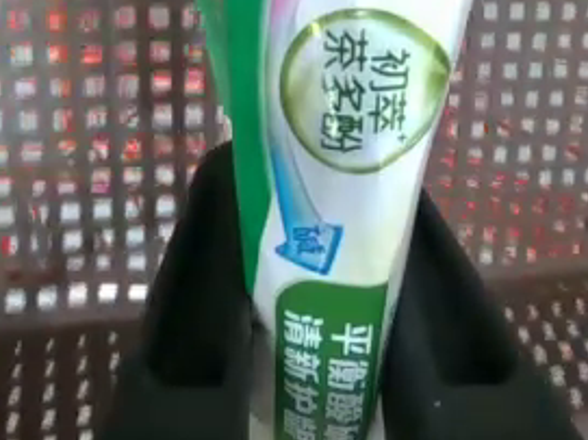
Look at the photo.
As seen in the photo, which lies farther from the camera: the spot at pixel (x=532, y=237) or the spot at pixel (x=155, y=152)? The spot at pixel (x=532, y=237).
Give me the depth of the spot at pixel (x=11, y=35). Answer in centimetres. 22.3 cm.
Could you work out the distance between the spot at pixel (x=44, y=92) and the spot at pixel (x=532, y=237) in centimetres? 20.4 cm.
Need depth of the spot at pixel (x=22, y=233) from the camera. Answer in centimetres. 24.6 cm.
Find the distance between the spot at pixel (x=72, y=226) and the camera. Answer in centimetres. 25.0 cm.
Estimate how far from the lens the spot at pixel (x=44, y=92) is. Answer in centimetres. 23.1 cm.
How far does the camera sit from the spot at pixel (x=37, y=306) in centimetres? 25.7 cm.
